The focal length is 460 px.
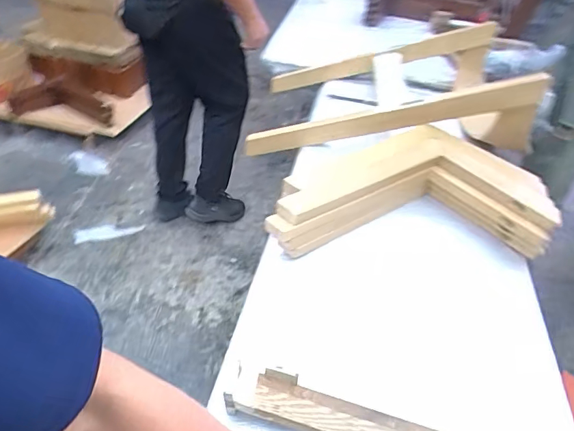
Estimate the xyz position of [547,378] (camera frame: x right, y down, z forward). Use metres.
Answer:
(0.507, 0.317, 0.901)

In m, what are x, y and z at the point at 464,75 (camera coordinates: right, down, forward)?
(0.639, -0.504, 1.670)

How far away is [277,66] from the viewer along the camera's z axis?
1772 mm

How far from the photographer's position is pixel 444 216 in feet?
3.299

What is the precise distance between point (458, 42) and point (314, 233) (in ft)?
3.609

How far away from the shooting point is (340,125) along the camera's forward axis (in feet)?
3.893

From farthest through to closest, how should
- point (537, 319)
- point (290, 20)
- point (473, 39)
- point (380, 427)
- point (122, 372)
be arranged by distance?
point (290, 20) > point (473, 39) > point (537, 319) > point (380, 427) > point (122, 372)

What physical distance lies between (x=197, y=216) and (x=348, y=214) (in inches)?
49.04

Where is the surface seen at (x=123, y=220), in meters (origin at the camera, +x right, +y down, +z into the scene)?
(-0.763, 0.024, 2.160)

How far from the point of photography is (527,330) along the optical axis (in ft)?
3.055

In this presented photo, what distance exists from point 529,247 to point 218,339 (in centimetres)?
104.5

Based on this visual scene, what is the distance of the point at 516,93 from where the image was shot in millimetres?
1105

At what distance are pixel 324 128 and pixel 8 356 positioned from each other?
1.038 m

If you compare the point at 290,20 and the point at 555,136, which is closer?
the point at 555,136

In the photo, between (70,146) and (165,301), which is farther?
(70,146)

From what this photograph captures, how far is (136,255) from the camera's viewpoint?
1.893 meters

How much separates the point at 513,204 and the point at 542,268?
4.280ft

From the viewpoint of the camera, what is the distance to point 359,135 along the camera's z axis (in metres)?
1.184

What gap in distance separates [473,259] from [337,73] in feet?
2.921

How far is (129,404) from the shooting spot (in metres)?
0.304

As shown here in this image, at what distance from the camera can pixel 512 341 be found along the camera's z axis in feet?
3.093

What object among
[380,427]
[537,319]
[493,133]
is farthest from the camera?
[493,133]

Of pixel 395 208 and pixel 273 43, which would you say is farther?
pixel 273 43
